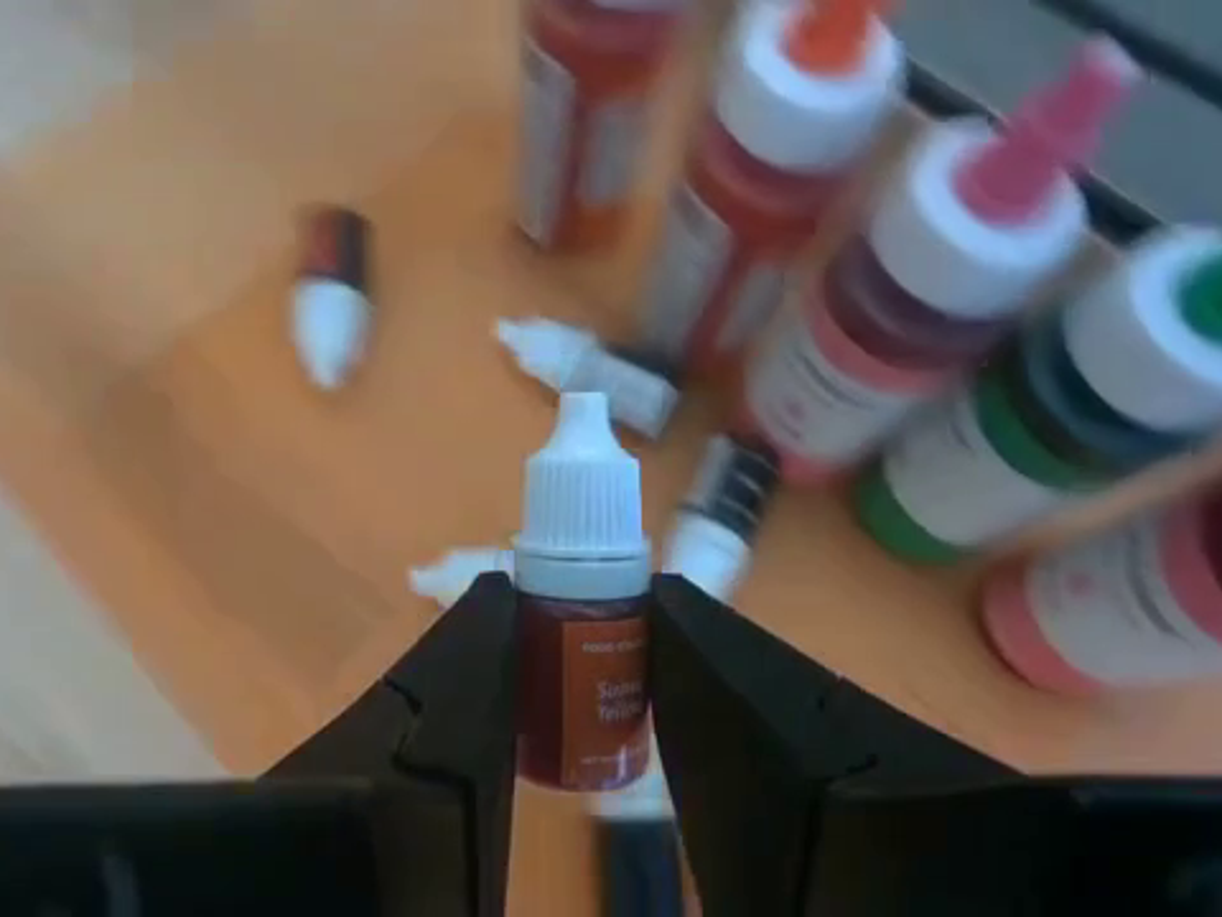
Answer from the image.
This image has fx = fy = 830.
i need the depth for the small dark food coloring vial at (581, 543)
Measure in centimetres. Roughly is fine. Format: JSON
Answer:
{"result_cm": 10}
Next: overall length of the small dark food coloring vial at (581, 543). Measure in centimetres. Roughly is fine. Format: JSON
Answer:
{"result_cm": 5}
Across, is the small dark food coloring vial at (581, 543) bigger than 3.2 centimetres? Format: JSON
Answer:
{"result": false}
